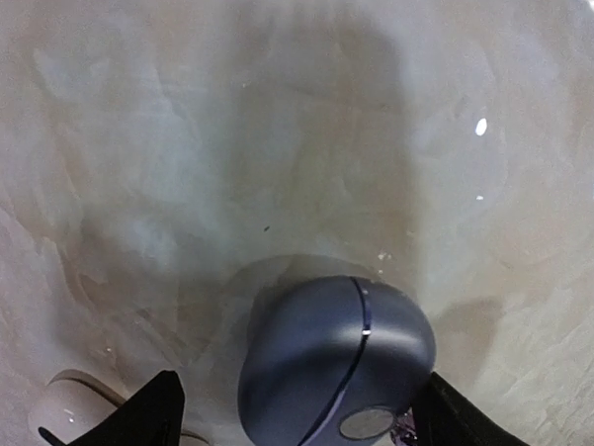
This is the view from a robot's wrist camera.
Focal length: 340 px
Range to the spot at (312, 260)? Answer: around 3.5in
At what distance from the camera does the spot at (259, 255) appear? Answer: around 3.4in
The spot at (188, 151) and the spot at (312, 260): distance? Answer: around 1.6in
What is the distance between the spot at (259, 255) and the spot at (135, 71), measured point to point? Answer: around 2.2in
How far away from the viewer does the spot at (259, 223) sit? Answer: around 3.3in
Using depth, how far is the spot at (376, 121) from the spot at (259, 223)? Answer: around 1.5in
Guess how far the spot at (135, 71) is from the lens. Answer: around 2.7in
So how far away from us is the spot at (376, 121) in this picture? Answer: around 2.9in
